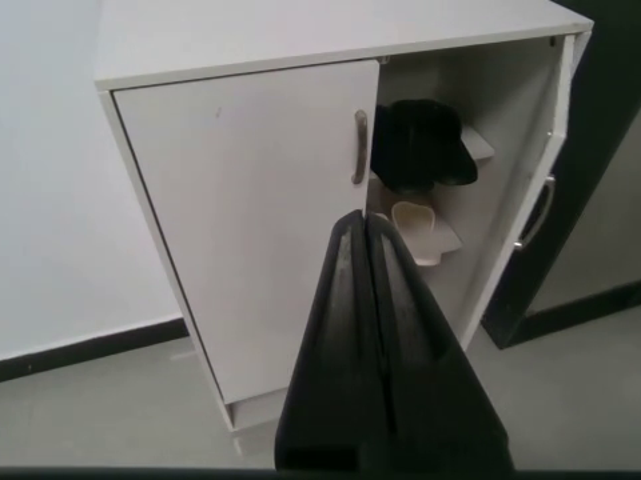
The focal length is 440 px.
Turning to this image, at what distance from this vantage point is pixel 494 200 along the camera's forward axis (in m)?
0.684

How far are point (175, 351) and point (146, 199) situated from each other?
0.697m

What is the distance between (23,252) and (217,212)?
51.3 cm

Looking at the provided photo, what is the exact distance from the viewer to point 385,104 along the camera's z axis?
786 millimetres

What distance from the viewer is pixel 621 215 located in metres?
0.788

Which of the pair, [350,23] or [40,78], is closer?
[350,23]

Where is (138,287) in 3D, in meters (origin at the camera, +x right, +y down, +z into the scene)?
(-0.377, 0.099, 0.918)

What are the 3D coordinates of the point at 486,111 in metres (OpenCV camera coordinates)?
(0.252, -0.195, 0.665)

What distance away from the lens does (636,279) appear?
1.045 m

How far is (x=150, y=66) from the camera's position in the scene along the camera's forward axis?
1.188ft

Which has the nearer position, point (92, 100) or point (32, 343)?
point (92, 100)

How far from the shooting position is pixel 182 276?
526 millimetres

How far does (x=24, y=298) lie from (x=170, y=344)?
31.9cm

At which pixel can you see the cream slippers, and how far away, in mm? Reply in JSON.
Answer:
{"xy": [425, 230], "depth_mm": 824}

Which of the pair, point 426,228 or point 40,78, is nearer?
point 40,78

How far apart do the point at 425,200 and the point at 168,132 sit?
23.19 inches

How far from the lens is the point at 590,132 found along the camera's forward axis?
0.682 m

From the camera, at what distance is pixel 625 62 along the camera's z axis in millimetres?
604
